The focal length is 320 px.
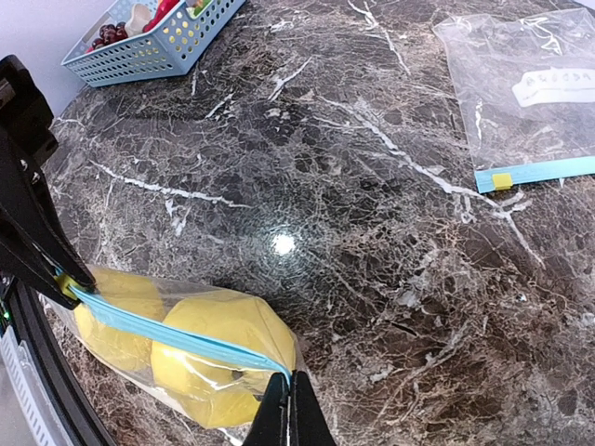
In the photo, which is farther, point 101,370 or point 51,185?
point 51,185

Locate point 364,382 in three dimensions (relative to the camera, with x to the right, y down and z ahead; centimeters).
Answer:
(4.6, 9.7, 17.5)

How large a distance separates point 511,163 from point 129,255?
336 mm

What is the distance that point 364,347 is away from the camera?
0.18m

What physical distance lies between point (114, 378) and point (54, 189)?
0.32 metres

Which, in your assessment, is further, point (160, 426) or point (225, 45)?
point (225, 45)

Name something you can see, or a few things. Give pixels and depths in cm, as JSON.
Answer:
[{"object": "lemons", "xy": [223, 325], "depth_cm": 13.5}, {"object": "basket", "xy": [158, 46], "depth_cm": 31.8}]

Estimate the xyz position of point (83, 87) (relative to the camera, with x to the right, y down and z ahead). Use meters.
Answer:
(-0.415, -0.274, 0.511)

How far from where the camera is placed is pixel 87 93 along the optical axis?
0.48 m

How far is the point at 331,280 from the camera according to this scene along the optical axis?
8.20 inches

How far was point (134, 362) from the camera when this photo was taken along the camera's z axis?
5.17 inches

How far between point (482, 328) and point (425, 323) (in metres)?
0.04

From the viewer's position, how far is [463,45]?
0.779ft

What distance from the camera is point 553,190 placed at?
0.575ft

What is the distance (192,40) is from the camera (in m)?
0.35

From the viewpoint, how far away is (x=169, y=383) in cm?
12.7

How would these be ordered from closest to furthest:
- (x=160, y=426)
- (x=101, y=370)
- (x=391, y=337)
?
1. (x=391, y=337)
2. (x=160, y=426)
3. (x=101, y=370)

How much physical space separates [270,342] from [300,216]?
11.4 cm
